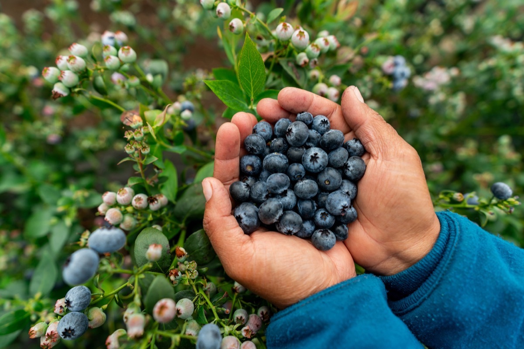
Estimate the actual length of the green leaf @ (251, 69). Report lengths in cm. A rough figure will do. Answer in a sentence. The estimated length of the green leaf @ (251, 69) is 4 centimeters.
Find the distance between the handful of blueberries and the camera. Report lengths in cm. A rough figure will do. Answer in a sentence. The depth of the handful of blueberries is 24 centimeters.
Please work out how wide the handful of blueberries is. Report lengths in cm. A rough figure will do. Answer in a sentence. In reality, the handful of blueberries is 8 centimeters wide.
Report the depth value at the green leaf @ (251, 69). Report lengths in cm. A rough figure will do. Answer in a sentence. The distance from the camera to the green leaf @ (251, 69) is 22 centimeters.
